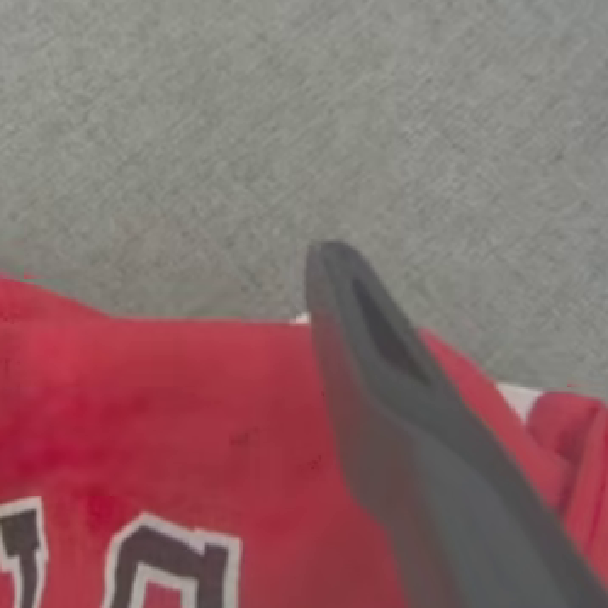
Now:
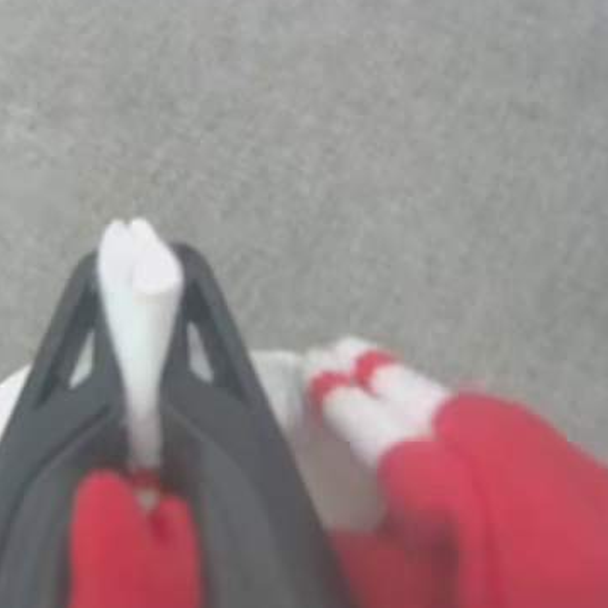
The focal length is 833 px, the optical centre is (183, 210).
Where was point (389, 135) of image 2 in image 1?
out of view
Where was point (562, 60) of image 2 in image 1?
out of view
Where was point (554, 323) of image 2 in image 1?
out of view
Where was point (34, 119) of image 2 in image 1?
out of view
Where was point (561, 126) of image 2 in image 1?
out of view
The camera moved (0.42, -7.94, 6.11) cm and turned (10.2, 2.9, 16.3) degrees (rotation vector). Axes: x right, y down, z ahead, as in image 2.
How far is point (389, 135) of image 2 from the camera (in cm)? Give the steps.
Same point in image 1: out of view, so can't triangulate
Depth ≈ 21.4 cm
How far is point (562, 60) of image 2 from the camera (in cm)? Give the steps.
Same point in image 1: out of view, so can't triangulate
Depth ≈ 22.1 cm
